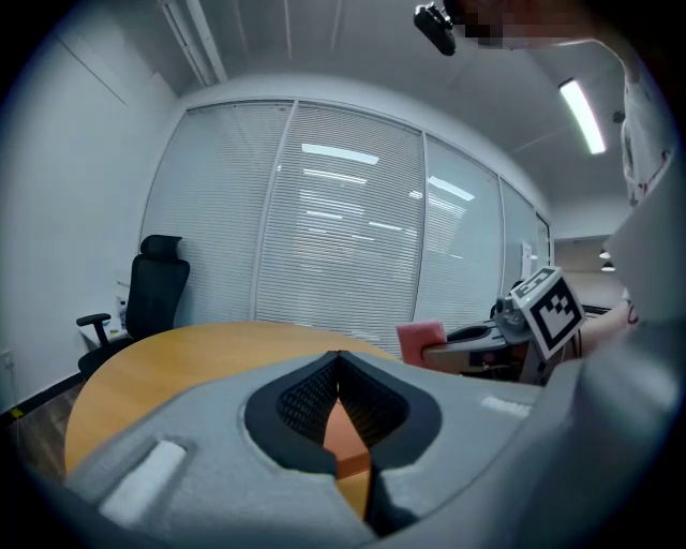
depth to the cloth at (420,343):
188 mm.
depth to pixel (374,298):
1090 mm.
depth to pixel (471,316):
1249 mm.
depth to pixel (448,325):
1202 mm.
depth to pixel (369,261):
1077 mm.
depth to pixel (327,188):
1022 mm.
